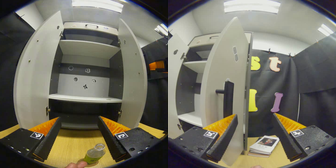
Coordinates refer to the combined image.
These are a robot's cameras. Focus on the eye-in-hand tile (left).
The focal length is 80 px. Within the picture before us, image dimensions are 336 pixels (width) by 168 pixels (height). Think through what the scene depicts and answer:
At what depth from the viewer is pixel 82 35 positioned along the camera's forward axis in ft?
1.88

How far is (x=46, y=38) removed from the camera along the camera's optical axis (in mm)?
263

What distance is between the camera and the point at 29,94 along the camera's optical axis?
0.20 m

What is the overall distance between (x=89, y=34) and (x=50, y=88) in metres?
0.62

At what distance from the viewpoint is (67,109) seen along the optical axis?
647 millimetres

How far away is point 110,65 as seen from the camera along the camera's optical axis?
2.370 feet

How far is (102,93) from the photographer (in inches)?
28.22

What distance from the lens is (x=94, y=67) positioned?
2.331ft

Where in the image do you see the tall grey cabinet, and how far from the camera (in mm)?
(85, 77), 696 mm

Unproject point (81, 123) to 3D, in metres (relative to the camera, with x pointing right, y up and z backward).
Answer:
(-0.017, -0.310, -0.452)

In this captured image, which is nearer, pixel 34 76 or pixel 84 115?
pixel 34 76

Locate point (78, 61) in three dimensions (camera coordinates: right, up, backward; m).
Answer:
(-0.052, 0.247, -0.697)

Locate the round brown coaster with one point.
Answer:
[94, 164]

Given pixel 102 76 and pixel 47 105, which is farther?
pixel 102 76

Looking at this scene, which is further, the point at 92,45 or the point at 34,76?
the point at 92,45

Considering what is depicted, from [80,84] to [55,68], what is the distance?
0.29 m

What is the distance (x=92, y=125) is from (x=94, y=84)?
419 millimetres

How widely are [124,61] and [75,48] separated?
41.5cm

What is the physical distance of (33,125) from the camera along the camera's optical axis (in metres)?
0.20
